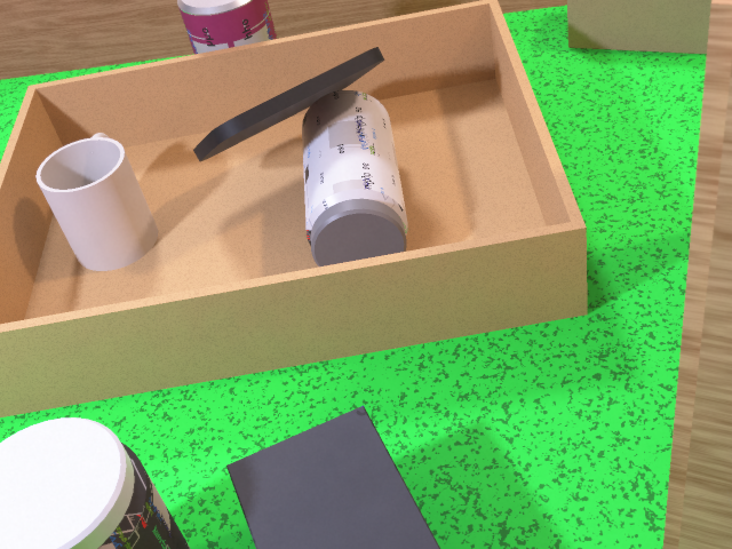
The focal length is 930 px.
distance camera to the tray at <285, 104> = 0.633 metres
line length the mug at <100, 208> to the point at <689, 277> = 0.491 metres
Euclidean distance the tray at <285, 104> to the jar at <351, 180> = 0.069 metres
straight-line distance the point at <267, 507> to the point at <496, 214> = 0.310 metres
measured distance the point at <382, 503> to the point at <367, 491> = 0.011 metres
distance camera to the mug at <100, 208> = 0.675 metres
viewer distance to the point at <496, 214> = 0.683 metres
